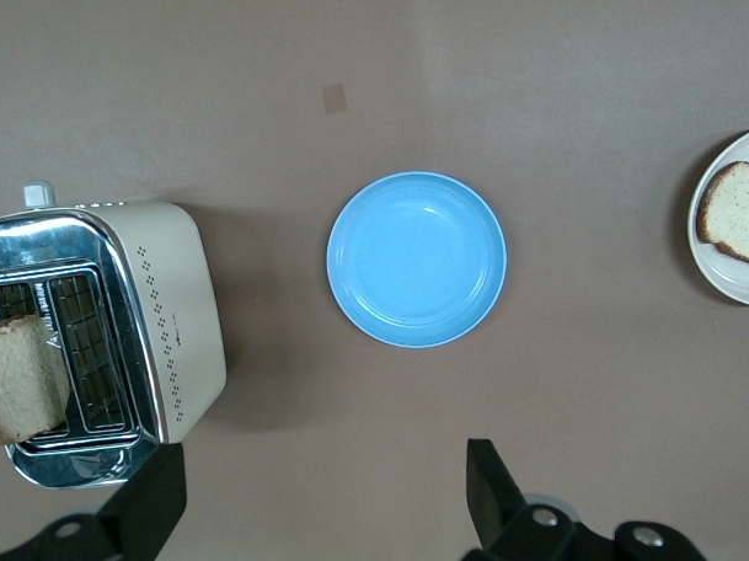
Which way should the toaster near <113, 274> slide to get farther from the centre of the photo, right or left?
left
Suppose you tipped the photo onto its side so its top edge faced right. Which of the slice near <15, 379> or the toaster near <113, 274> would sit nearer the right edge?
the toaster
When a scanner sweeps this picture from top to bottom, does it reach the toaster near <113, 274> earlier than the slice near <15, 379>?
yes
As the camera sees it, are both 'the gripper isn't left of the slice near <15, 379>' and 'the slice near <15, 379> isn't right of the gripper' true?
yes
